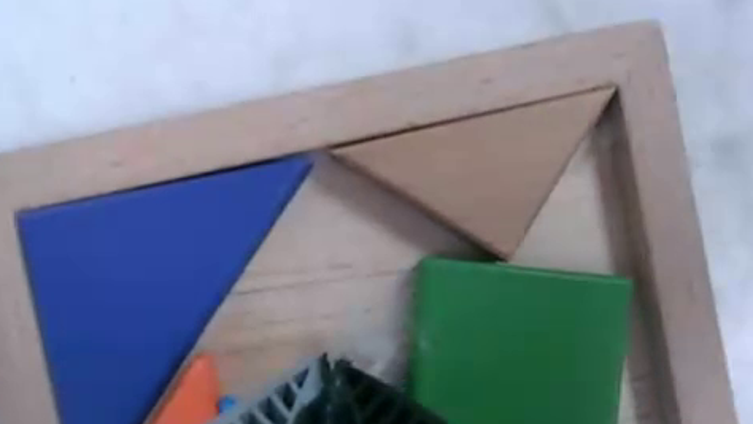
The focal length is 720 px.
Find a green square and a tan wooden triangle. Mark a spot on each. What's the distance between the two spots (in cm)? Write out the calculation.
Green square: at (523, 364), depth ≈ 10.9 cm
Tan wooden triangle: at (474, 175), depth ≈ 10.6 cm
Gap in the image plane ≈ 2.9 cm
Depth gap = 10.9 - 10.6 = 0.3 cm
Straight-line distance = sqrt(gap in the image plane^2 + depth gap^2) = sqrt(2.9^2 + 0.3^2) = 2.9 cm
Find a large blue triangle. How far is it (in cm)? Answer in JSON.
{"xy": [132, 285], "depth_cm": 10.5}
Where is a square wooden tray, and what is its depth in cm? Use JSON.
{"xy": [666, 238], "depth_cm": 11.0}
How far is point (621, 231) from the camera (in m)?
0.11
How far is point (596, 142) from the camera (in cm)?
11.2
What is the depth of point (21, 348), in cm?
10.6
